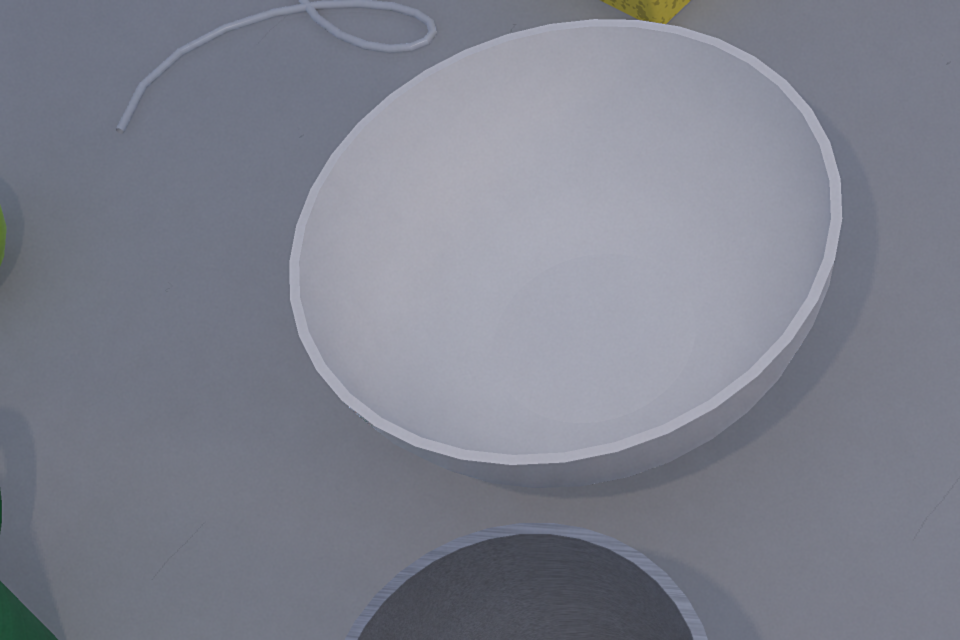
Prompt: How far from the camera would you say the bowl located at (568, 251) is?
Response: Approx. 553 millimetres

Prompt: Pick the nearer of the spot at pixel (304, 102) and the spot at pixel (352, 167).
Response: The spot at pixel (352, 167)

Prompt: Estimate the true distance between the spot at pixel (691, 185) and the bowl located at (568, 251).
Response: Approx. 45 millimetres

